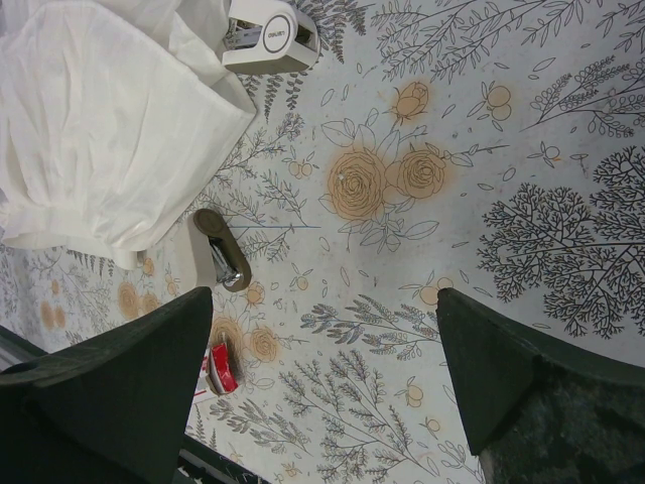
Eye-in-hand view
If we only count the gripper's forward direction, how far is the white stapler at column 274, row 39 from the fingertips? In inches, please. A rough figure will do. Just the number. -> 6
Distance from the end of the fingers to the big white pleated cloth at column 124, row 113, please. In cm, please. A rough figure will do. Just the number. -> 25
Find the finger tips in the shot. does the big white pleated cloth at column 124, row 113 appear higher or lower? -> higher
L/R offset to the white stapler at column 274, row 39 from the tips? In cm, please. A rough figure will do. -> 3 left
